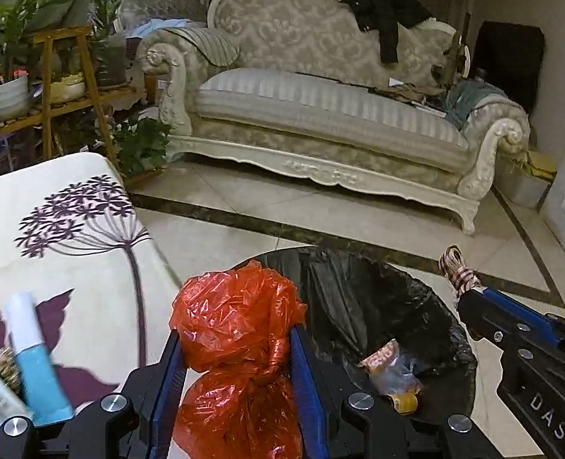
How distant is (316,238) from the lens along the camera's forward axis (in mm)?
1334

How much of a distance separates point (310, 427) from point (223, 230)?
1.24 m

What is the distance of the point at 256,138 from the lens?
1.49 m

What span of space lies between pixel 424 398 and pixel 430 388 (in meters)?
0.01

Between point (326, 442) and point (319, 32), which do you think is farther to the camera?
point (319, 32)

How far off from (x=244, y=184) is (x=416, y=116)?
0.86 meters

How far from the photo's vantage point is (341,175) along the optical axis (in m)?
1.53

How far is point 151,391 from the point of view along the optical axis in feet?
0.24

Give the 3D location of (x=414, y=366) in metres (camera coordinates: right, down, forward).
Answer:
(0.153, 0.149, 0.336)

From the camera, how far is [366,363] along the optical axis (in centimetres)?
32.7

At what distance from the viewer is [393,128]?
1.34 metres

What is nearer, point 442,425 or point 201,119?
point 442,425

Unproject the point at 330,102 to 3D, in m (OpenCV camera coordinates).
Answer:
(0.214, -0.543, 1.367)

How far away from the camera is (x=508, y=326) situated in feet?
0.40

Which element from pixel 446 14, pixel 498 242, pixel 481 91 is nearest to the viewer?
pixel 481 91

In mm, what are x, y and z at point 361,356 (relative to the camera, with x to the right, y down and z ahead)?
(89, 136, 344)

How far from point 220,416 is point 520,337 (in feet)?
0.41

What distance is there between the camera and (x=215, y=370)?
0.10m

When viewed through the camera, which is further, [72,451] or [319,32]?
[319,32]

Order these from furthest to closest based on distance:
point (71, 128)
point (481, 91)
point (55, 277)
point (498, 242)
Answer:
point (498, 242)
point (481, 91)
point (71, 128)
point (55, 277)

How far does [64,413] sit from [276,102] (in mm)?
1393

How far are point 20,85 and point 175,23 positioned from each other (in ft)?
5.80

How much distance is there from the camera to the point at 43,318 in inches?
6.43
